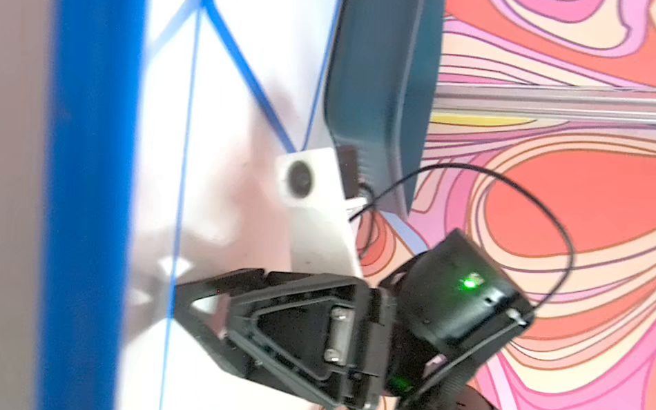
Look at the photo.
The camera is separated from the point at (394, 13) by 18.1 in.
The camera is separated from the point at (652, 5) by 26.8 in.
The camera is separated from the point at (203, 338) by 9.9 in.
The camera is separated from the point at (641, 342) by 29.1 in.
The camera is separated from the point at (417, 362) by 13.8 in.
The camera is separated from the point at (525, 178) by 32.8 in.
